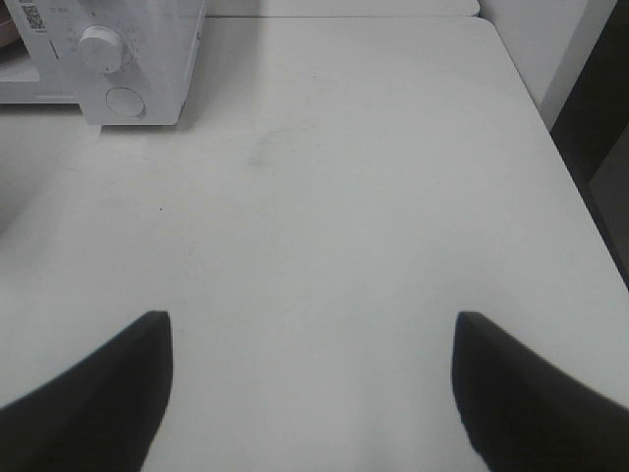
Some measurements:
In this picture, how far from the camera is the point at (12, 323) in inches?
15.0 inches
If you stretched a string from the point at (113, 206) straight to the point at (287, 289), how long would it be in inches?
7.4 inches
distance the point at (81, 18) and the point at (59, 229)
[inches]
7.2 inches
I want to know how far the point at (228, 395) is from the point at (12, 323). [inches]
7.2 inches
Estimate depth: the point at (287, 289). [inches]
15.7 inches
